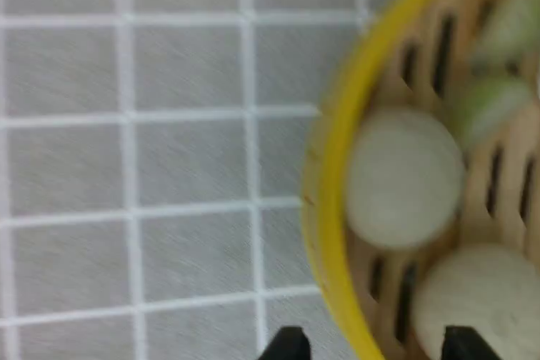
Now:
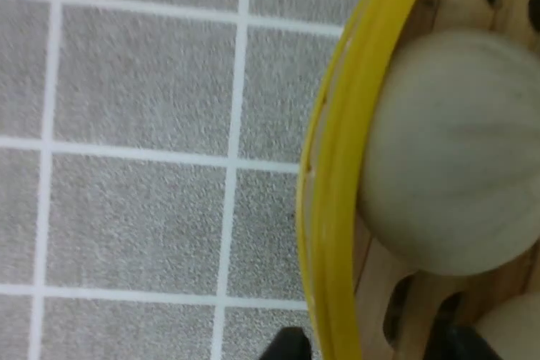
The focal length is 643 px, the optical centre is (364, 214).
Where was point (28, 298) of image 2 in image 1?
[132, 314]
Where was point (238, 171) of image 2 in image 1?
[259, 209]
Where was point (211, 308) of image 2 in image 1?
[253, 300]
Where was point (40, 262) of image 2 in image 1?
[137, 290]
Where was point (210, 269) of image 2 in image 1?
[249, 275]
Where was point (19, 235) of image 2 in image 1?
[121, 273]
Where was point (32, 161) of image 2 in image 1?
[124, 225]
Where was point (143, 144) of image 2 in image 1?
[193, 201]
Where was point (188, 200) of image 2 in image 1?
[228, 233]
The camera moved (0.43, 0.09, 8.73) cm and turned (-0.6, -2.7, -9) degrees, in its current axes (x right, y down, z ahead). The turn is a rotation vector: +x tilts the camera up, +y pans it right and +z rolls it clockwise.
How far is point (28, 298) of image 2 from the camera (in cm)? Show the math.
Match in image 1: (132, 314)
Lens distortion: small
Without the rotation = (132, 314) rotated by (0.6, 2.7, 9) degrees = (154, 271)
Shift in x = 154 - 28 = 126 px
Pixels from centre = 154 - 364 = -210 px
Depth = (focal length * move right - pixels from centre * move ahead) / shift = (643 * 0.43 - (-210) * 8.73) / 126 = (276.49 - (-1833.3)) / 126 = 2109.79 / 126 = 16.7 cm
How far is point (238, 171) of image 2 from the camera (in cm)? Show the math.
Match in image 1: (259, 209)
Lens distortion: small
Without the rotation = (259, 209) rotated by (0.6, 2.7, 9) degrees = (292, 188)
Shift in x = 292 - 238 = 54 px
Pixels from centre = 292 - 364 = -72 px
Depth = (focal length * move right - pixels from centre * move ahead) / shift = (643 * 0.43 - (-72) * 8.73) / 54 = (276.49 - (-628.56)) / 54 = 905.05 / 54 = 16.8 cm
